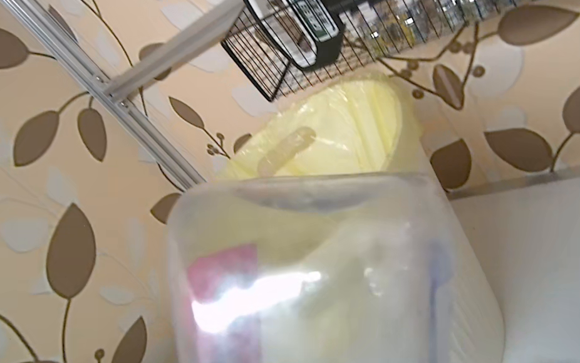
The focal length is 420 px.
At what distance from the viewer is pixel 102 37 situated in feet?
2.496

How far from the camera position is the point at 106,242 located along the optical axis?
32.58 inches

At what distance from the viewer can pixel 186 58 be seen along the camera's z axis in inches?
28.18

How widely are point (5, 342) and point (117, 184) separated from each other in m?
0.302

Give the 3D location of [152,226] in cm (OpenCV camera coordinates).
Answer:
(-28.6, 8.5, 90.2)

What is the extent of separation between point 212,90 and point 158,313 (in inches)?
17.66

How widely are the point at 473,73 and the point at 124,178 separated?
674 millimetres

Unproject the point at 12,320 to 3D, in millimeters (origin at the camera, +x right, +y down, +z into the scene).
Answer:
(-442, 205, 702)

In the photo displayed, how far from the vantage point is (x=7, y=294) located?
27.66 inches

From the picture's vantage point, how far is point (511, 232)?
0.557 metres

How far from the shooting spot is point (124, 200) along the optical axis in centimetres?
86.2

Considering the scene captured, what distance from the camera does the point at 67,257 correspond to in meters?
0.774

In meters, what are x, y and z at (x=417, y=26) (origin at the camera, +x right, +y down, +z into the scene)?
(0.113, -0.128, 0.362)

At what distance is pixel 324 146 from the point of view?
505 millimetres

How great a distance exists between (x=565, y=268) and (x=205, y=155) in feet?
2.145

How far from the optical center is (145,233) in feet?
2.915

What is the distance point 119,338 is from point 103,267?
13.1cm

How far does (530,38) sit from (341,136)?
0.254 m
